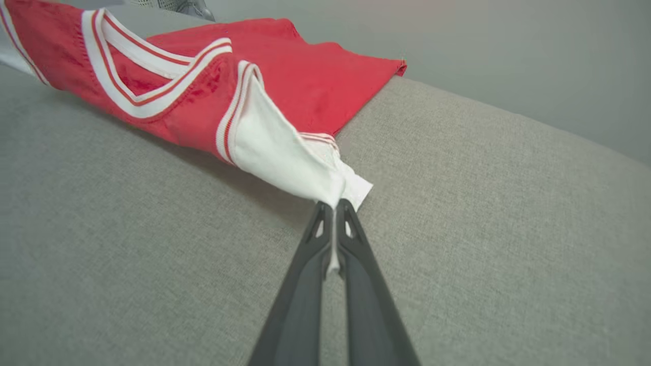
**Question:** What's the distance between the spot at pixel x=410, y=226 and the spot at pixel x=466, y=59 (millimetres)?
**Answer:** 394

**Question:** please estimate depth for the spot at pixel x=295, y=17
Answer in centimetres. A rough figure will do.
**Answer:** 58

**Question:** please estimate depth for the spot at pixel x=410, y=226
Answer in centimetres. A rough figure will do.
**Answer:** 20

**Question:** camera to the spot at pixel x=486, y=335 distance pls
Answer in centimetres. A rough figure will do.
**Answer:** 16

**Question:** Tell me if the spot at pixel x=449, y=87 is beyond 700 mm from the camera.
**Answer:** no

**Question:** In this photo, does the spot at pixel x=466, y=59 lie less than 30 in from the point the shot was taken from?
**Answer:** yes

